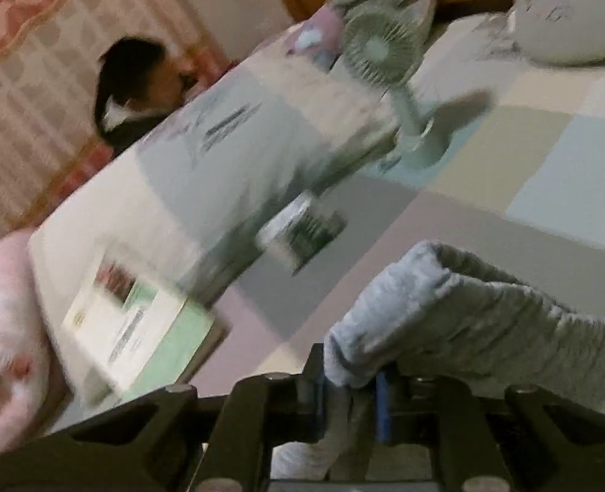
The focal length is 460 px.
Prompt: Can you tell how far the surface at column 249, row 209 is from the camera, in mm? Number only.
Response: 639

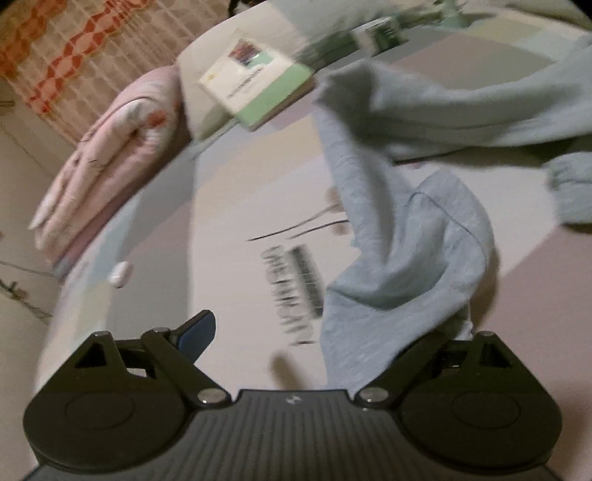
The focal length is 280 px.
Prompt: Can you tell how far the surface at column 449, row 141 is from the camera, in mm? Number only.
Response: 185

